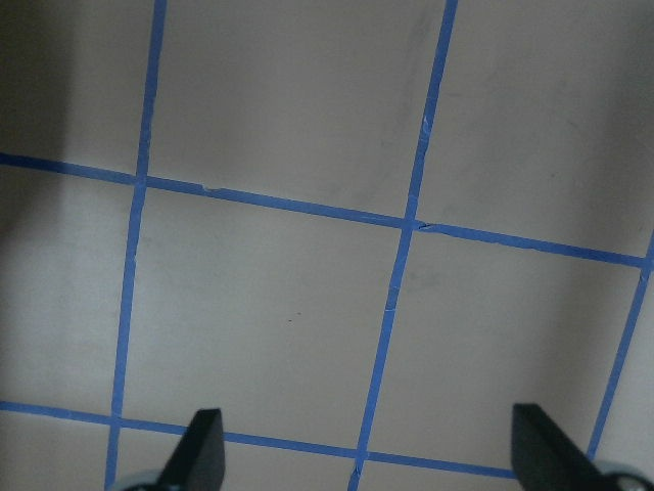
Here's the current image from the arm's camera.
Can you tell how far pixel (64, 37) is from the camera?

40.4 cm

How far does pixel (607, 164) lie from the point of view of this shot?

44.4 cm

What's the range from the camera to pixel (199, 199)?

43.4 cm

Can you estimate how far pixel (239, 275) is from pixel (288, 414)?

15.1 cm

